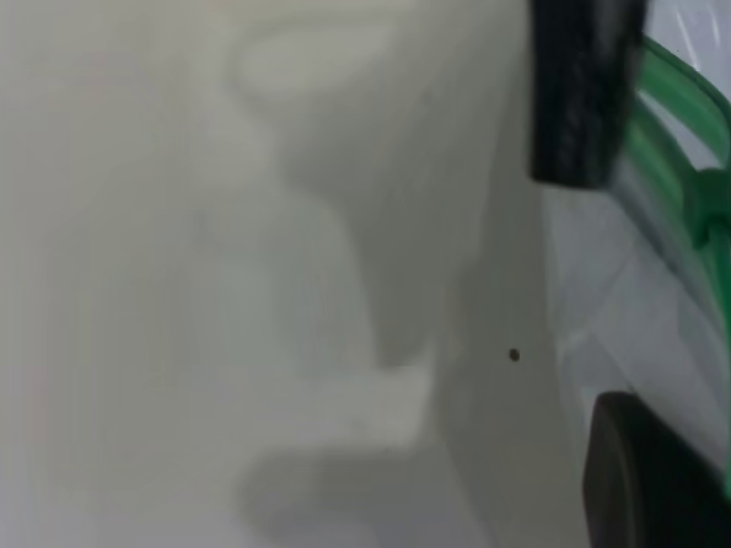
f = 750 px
Give an estimate of the distance between the surface at (47, 278) and the surface at (358, 447).
=> 12.7 cm
Tell me the distance from the viewpoint to the surface at (358, 447).
=> 26.6 cm
How far away does the surface at (47, 278) sit from the point where this was shot?
=> 27.4 cm
